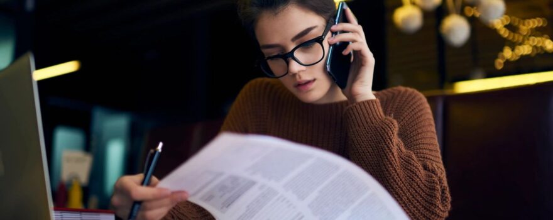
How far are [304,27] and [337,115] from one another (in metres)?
0.26

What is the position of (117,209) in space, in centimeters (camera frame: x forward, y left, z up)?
(71, 22, -14)

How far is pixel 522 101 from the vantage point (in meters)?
1.16

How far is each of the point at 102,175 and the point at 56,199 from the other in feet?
11.9

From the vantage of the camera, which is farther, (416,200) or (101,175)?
(101,175)

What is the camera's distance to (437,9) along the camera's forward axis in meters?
3.75

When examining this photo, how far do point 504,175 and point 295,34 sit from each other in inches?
22.7

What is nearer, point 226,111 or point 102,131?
point 226,111

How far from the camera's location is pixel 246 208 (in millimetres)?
668

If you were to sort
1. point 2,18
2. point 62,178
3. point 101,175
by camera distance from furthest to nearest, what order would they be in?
point 101,175 → point 2,18 → point 62,178

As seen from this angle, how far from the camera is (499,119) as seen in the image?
1.18m

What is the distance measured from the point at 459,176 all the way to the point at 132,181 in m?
0.82

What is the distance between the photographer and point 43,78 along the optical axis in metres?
4.72

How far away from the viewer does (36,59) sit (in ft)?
13.7

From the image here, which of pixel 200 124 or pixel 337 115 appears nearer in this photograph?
pixel 337 115

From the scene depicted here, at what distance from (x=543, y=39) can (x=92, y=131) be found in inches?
176

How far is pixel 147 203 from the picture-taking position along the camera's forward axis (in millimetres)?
665

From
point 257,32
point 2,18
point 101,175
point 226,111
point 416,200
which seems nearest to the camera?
point 416,200

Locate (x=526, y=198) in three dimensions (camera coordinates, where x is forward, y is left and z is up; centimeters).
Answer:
(111, -55, -19)

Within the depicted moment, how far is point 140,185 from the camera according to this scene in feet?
2.19

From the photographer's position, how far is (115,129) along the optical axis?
5.76m

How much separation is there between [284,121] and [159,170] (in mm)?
725

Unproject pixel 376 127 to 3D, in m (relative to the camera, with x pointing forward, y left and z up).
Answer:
(0.92, -0.18, -0.03)
